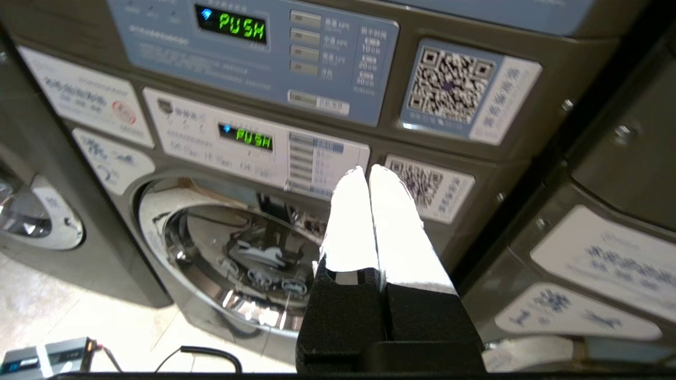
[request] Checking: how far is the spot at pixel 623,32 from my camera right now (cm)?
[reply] 26.3 centimeters or so.
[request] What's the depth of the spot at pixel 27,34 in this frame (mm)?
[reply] The camera is 399 millimeters from the spot at pixel 27,34.
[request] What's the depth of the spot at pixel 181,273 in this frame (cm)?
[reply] That's 79.3 centimeters.
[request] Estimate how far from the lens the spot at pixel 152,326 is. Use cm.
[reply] Estimated at 114.7 centimeters.
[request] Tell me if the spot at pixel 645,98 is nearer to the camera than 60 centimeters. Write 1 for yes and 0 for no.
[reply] 1
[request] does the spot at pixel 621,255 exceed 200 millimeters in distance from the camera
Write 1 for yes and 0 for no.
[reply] 1
